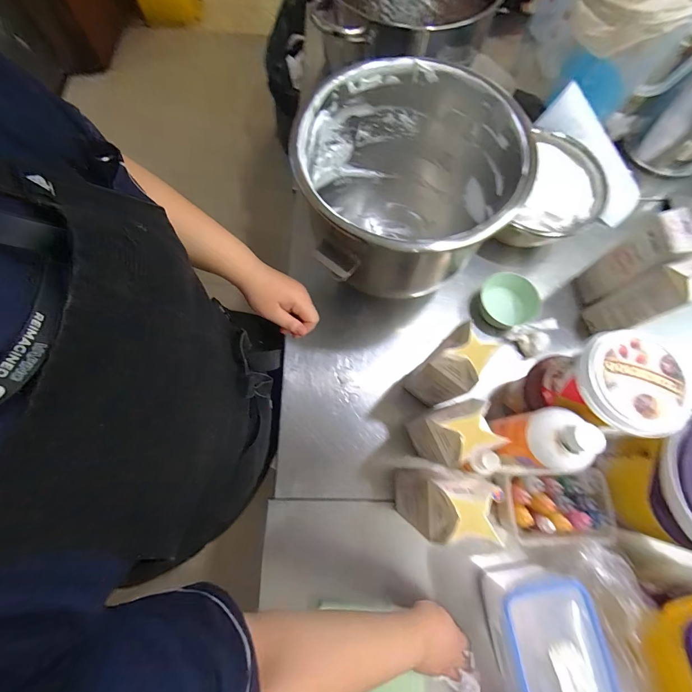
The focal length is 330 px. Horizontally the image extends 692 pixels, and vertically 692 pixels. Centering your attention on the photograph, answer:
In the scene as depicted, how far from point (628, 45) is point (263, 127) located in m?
1.397

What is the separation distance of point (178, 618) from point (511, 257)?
0.798 metres

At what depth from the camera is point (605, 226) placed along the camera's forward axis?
0.752 meters

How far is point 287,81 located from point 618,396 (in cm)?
156.7

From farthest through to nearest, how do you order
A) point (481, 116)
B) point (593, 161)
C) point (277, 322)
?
point (593, 161) → point (481, 116) → point (277, 322)

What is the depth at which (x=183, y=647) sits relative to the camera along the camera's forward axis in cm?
24.7

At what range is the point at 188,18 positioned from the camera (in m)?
1.947

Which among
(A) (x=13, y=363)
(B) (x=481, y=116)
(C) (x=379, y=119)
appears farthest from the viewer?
(C) (x=379, y=119)

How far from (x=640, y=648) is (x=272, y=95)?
75.50 inches

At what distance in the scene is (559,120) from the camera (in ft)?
2.243

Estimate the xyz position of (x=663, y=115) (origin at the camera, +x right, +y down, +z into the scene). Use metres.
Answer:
(0.722, -0.524, 0.759)

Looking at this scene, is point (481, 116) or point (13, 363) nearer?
point (13, 363)

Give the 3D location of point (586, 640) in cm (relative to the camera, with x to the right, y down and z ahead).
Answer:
(33.4, 40.9, 46.3)

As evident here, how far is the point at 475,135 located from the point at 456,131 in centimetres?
3.9

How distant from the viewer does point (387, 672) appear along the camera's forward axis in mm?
385

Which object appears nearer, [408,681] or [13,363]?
[13,363]

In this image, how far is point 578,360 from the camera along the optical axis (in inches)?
17.87

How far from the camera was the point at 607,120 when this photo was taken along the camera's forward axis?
816mm

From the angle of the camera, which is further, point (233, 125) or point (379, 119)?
point (233, 125)

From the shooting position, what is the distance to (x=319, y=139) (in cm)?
55.6

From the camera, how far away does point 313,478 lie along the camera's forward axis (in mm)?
613

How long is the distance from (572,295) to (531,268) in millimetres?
105

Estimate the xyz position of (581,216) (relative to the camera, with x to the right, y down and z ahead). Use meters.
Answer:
(0.472, -0.260, 0.668)
